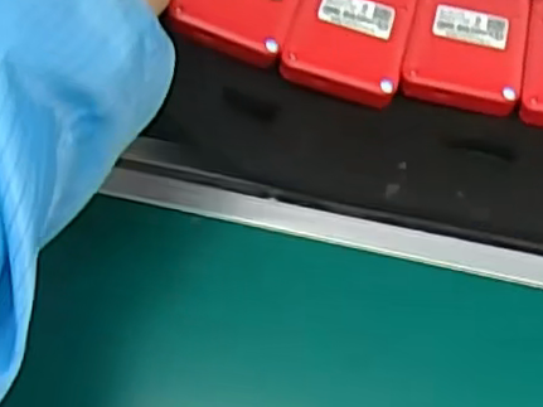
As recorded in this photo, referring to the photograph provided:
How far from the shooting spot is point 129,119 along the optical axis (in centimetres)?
34.4

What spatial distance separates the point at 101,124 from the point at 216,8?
12.7 cm

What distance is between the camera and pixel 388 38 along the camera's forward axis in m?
0.44

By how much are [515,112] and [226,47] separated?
0.503 ft

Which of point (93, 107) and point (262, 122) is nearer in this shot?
point (93, 107)

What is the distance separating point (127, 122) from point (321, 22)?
14.6 cm

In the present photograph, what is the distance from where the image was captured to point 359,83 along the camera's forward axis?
425 millimetres

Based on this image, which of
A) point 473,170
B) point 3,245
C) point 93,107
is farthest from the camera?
point 473,170

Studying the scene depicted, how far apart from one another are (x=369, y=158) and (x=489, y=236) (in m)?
0.07

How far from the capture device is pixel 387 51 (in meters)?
0.44

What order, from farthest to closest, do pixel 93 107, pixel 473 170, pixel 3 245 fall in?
pixel 473 170, pixel 93 107, pixel 3 245

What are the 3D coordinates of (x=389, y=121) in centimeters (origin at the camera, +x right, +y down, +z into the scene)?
(6.2, -4.3, 43.3)

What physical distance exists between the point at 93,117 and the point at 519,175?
214mm

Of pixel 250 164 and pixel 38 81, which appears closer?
pixel 38 81

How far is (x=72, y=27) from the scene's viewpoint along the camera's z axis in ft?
1.04

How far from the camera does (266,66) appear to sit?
16.95 inches

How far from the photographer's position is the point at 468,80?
1.407 feet

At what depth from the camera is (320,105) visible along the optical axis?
433 mm

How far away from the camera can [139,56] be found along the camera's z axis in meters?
0.34

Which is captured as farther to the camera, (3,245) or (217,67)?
(217,67)

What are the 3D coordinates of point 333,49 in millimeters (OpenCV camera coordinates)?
(32, -80, 435)

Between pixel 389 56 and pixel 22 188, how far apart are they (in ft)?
0.72

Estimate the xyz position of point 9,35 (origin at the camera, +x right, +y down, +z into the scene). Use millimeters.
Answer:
(-94, -60, 306)
